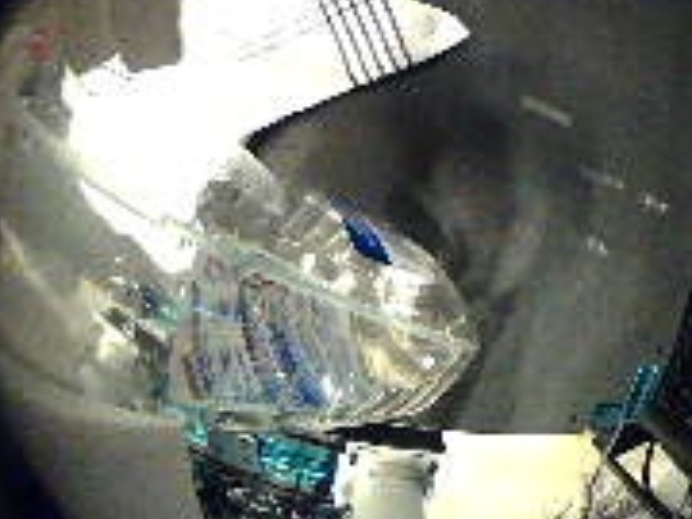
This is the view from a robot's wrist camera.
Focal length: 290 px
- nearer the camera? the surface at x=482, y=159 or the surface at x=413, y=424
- the surface at x=482, y=159
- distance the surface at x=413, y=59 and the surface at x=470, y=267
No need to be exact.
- 178mm
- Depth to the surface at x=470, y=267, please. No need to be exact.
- 224mm
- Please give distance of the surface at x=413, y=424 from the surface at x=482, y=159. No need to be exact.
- 256mm
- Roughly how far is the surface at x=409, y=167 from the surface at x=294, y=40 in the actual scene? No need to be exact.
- 139mm
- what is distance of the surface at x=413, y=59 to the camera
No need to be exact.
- 195mm
